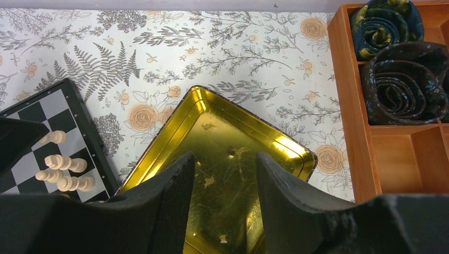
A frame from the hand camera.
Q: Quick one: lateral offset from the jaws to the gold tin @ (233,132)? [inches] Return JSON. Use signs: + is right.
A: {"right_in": 0.4}
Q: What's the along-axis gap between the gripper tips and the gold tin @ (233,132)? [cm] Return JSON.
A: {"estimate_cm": 11.5}
